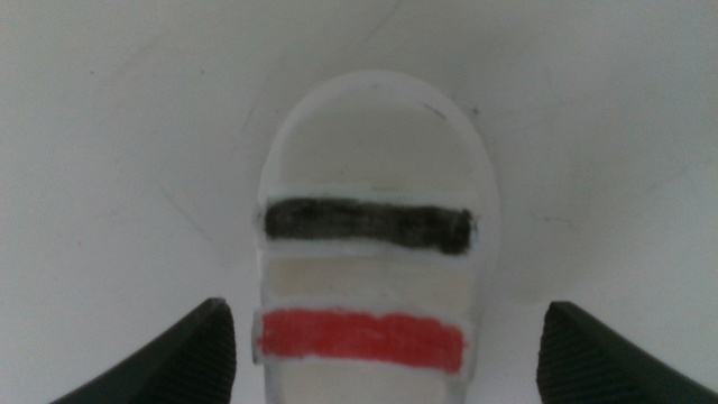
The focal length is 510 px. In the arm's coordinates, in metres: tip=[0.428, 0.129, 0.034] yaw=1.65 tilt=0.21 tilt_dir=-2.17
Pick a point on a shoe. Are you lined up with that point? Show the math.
Shoe: at (365, 264)
Spot straight below the gripper: (387, 336)
Error right in the image ≈ -0.003 m
Error up in the image ≈ 0.021 m
Image right, in the arm's axes = (cos(yaw), sin(yaw)) = (cos(1.65), sin(1.65)) = (-0.079, 0.997)
Image up, in the arm's axes = (-sin(yaw), cos(yaw)) = (-0.997, -0.079)
Move = error right × image right + error up × image up = -0.003 × (-0.079, 0.997) + 0.021 × (-0.997, -0.079) = (-0.021, -0.005) m
New position = tip + move = (0.428, 0.129) + (-0.021, -0.005) = (0.407, 0.124) m
Distance to move = √((-0.021)² + (-0.005)²) = 0.022 m
Lined up (within 0.02 m)? 0.022 ≥ 0.02, so no
